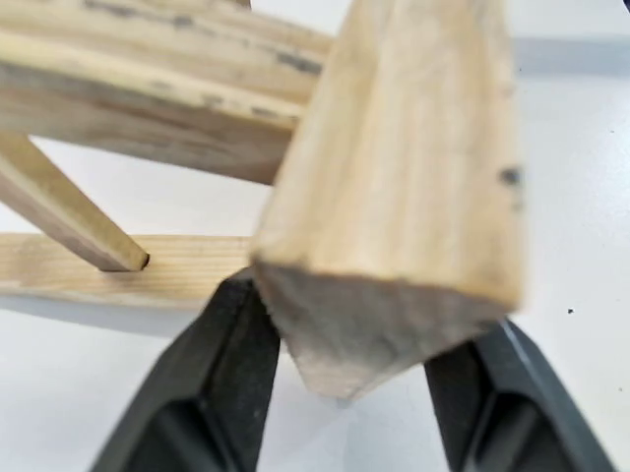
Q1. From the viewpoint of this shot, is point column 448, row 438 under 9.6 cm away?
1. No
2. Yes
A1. 2. Yes

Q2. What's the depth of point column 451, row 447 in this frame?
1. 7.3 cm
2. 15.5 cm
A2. 1. 7.3 cm

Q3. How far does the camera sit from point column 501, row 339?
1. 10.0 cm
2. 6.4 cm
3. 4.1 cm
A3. 2. 6.4 cm

